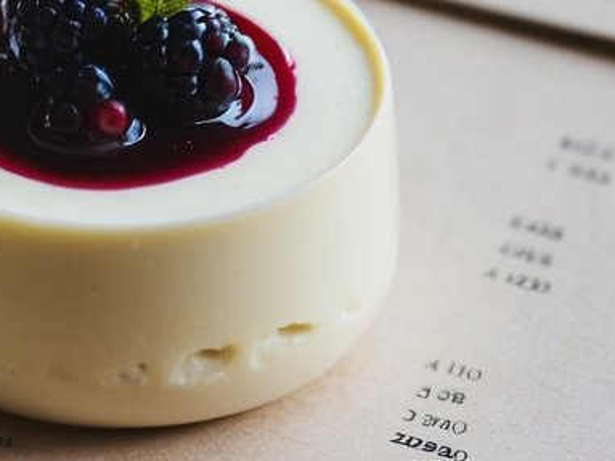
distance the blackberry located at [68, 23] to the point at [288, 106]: 4 centimeters
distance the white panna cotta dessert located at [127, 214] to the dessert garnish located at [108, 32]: 3 centimeters
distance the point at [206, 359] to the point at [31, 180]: 4 centimeters
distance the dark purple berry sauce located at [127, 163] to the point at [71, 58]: 2 centimeters
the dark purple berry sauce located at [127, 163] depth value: 47 centimeters
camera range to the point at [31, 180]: 46 centimeters
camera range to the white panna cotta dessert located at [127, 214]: 46 centimeters
